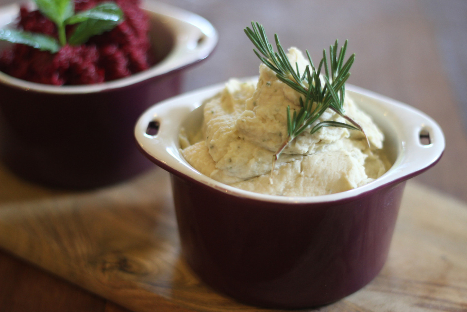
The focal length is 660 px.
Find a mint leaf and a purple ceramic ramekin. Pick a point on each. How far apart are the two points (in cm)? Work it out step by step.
Mint leaf: at (90, 30), depth ≈ 35.7 cm
Purple ceramic ramekin: at (289, 225), depth ≈ 25.6 cm
Gap in the image plane ≈ 13.8 cm
Depth gap = 35.7 - 25.6 = 10.1 cm
Straight-line distance = √(gap in the image plane² + depth gap²) = √(13.8² + 10.1²) = 17.1 cm
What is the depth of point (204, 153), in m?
0.279
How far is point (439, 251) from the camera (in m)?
0.323
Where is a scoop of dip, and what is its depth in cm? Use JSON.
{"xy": [264, 133], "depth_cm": 26.2}
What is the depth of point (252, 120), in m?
0.264
